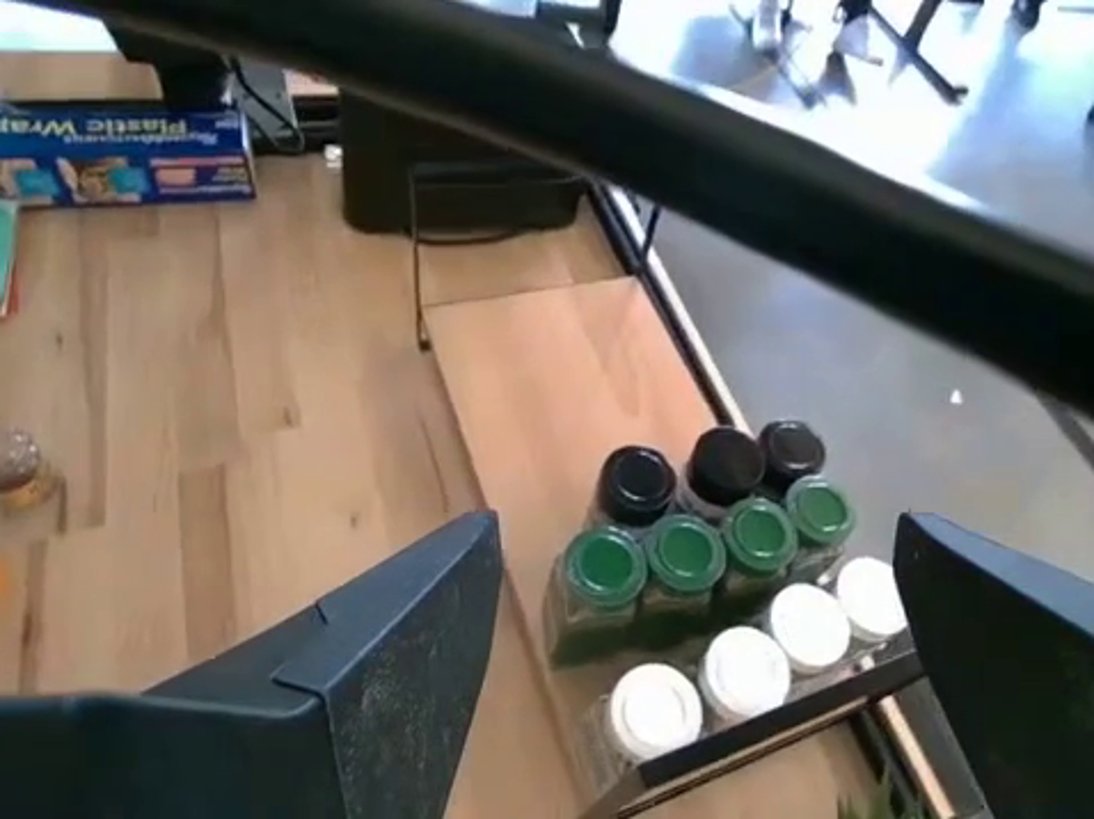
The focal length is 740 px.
If the jar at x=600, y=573 were picked up and set down at the dark lid at x=793, y=449, it would have traveled across the image to the right.
The vertical direction in the picture that takes the jar to the dark lid at x=793, y=449 is up.
camera-frame move from the dark lid at x=793, y=449 to the black lid at x=726, y=465: 1.7 in to the left, 0.3 in down and 0.8 in back
